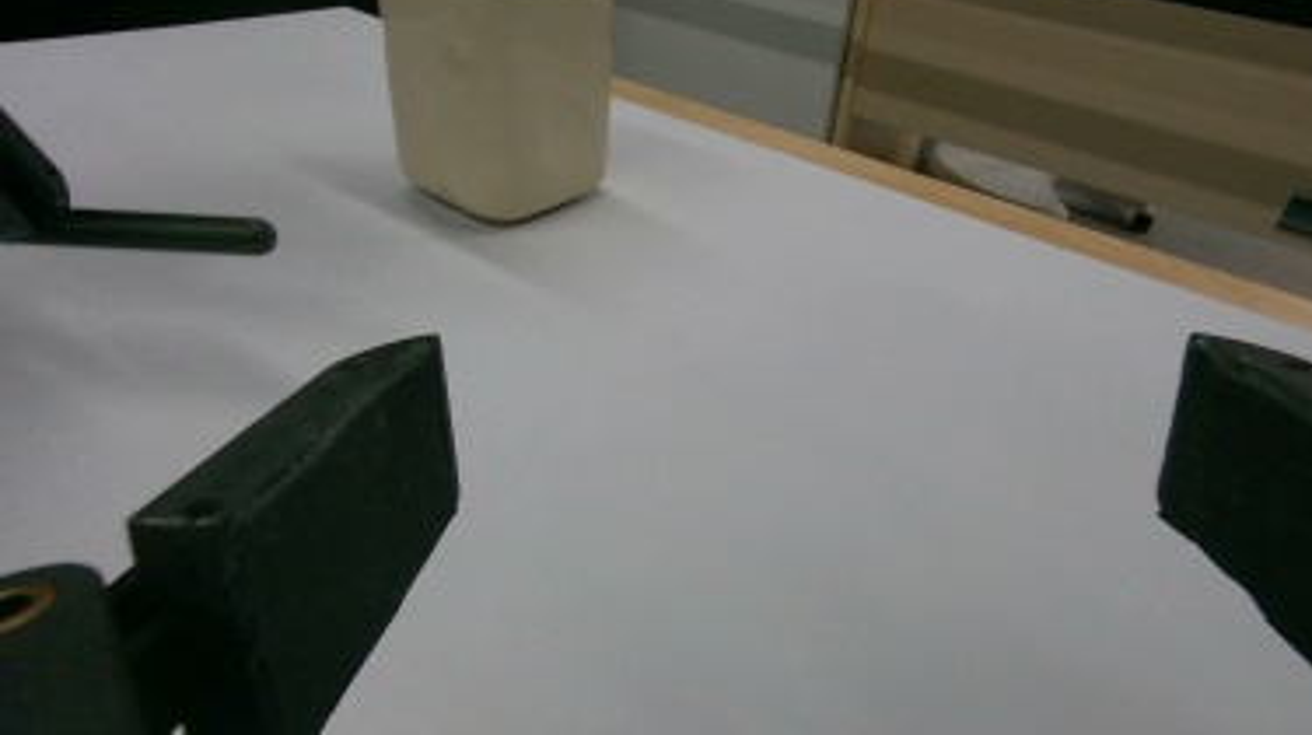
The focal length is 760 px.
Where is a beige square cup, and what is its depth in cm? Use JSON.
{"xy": [498, 8], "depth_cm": 29.1}
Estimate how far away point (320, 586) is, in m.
0.066
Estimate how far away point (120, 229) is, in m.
0.224
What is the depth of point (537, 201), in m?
0.348
